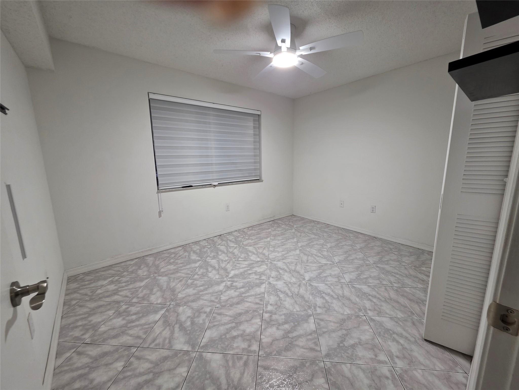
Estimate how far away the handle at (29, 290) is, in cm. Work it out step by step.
Endpoints: (9, 289), (47, 289)
Actual size ≈ 9.7 cm
Size in the image = 47 - 9 = 38 px
Focal length ≈ 190 px
Distance from the camera = focal length · actual size / size in the image = 190 · 9.7 / 38 = 48.5 cm
